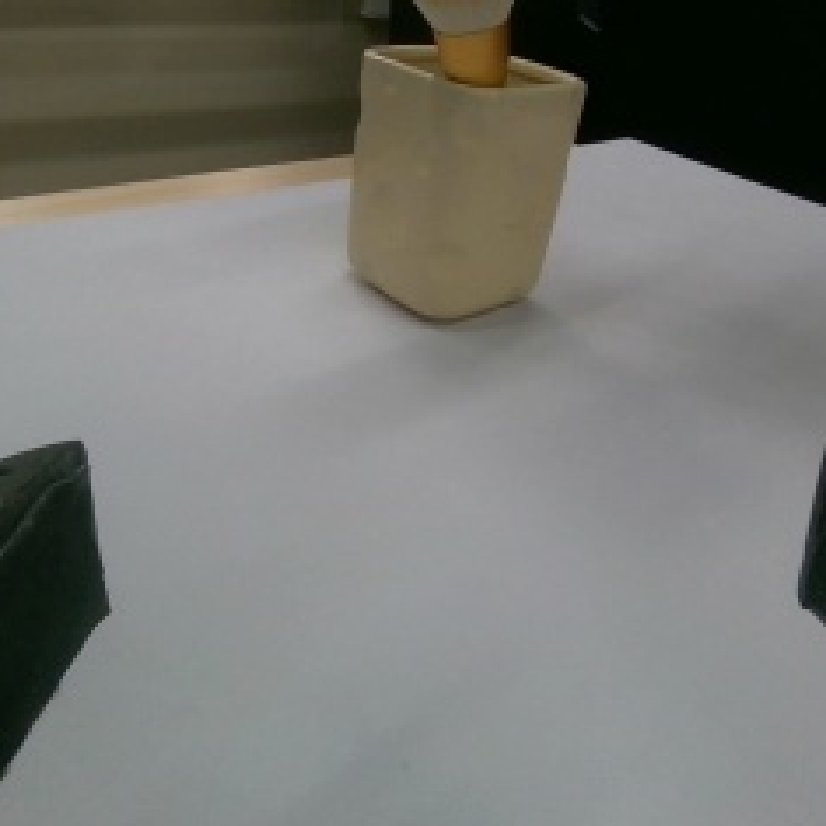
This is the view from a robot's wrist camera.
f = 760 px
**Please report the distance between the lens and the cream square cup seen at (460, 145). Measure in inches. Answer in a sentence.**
From the viewpoint of this photo, the cream square cup seen at (460, 145) is 12.2 in away.

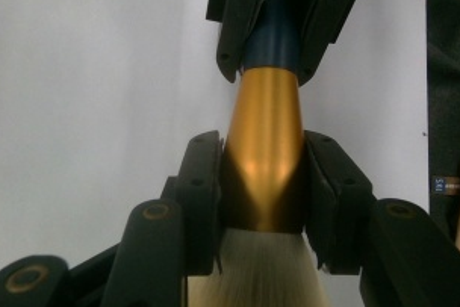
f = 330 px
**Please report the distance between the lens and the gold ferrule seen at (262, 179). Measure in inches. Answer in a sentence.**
From the viewpoint of this photo, the gold ferrule seen at (262, 179) is 3.0 in away.

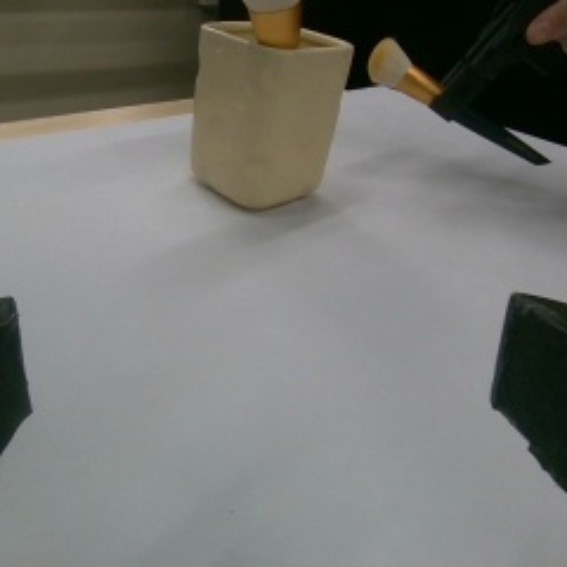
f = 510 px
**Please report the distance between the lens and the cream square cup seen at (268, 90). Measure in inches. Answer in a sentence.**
From the viewpoint of this photo, the cream square cup seen at (268, 90) is 12.1 in away.

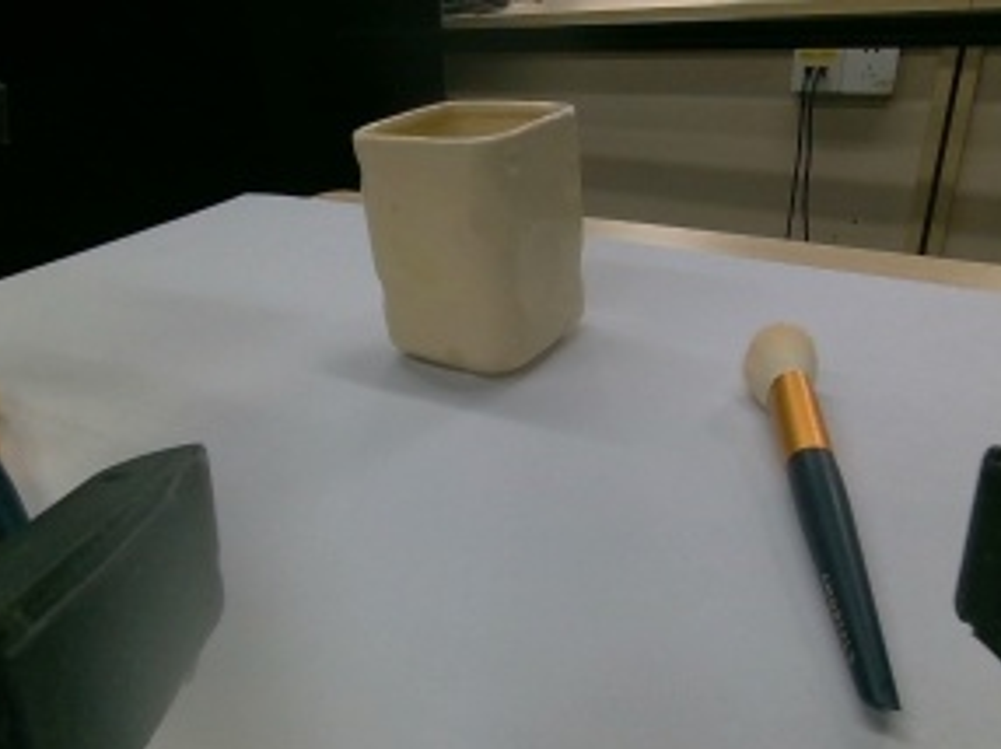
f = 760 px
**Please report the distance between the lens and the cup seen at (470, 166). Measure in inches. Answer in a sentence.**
From the viewpoint of this photo, the cup seen at (470, 166) is 11.8 in away.

